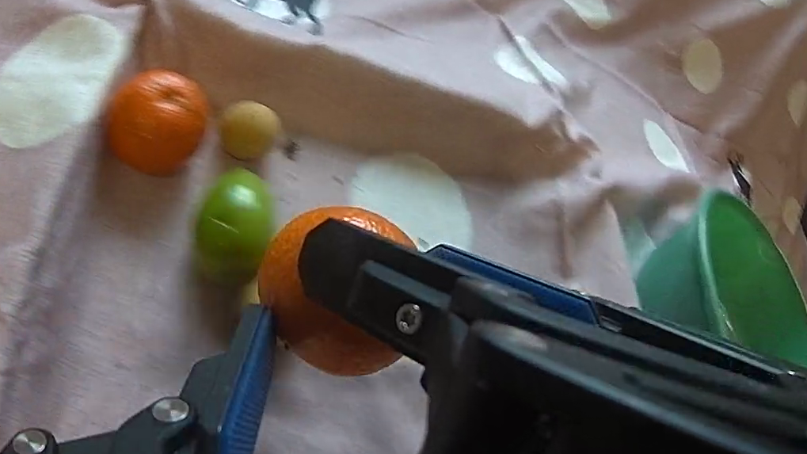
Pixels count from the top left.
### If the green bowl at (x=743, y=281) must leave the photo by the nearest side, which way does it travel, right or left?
Right.

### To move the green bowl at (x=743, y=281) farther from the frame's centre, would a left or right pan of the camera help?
Left.

